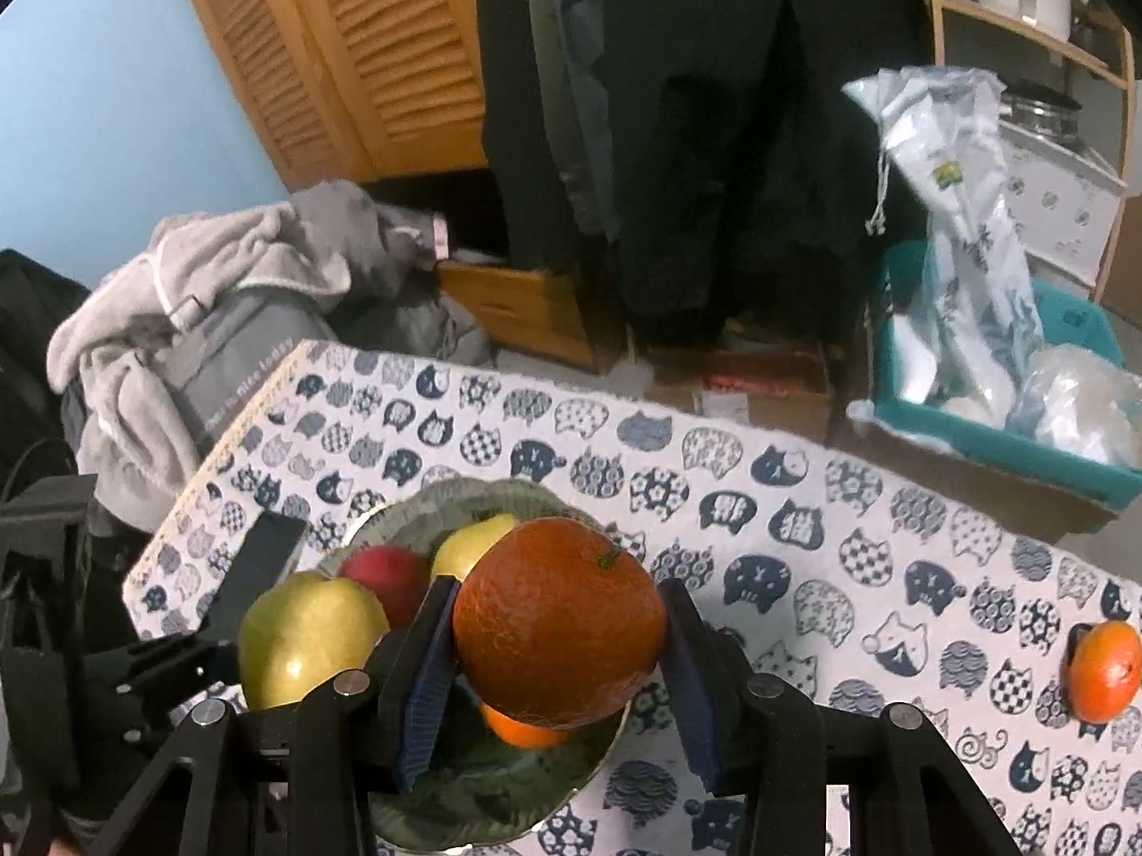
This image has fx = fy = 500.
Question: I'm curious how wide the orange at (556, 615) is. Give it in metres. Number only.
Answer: 0.043

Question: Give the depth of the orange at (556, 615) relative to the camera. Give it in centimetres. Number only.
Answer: 8.9

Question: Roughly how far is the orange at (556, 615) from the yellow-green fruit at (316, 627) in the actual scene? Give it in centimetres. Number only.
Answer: 12.0

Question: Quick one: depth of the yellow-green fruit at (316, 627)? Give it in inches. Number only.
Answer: 6.4

